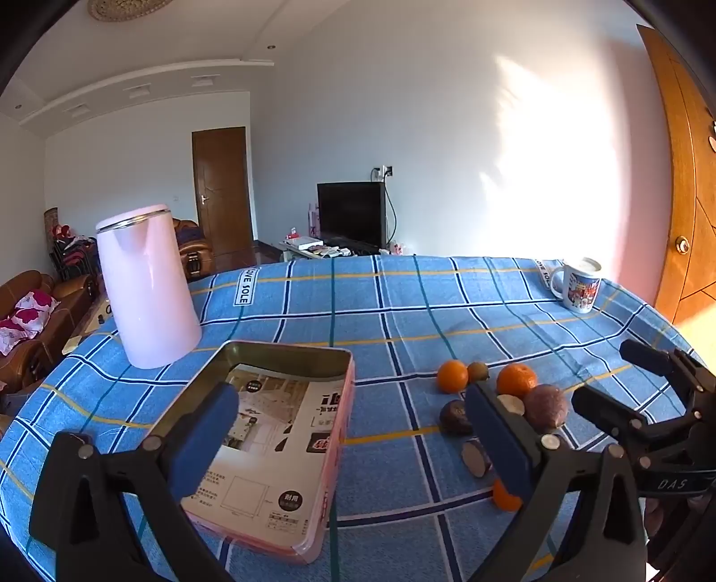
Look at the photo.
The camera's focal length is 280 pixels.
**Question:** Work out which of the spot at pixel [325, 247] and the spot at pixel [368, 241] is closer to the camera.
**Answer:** That would be the spot at pixel [368, 241].

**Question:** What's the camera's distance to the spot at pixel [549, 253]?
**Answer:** About 40 inches.

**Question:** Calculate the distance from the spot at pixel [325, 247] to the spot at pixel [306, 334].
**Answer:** Around 71 inches.

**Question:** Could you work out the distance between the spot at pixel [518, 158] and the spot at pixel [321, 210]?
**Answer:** That's roughly 62 inches.

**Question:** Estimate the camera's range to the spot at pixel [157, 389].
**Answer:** The spot at pixel [157, 389] sits about 11 inches away.

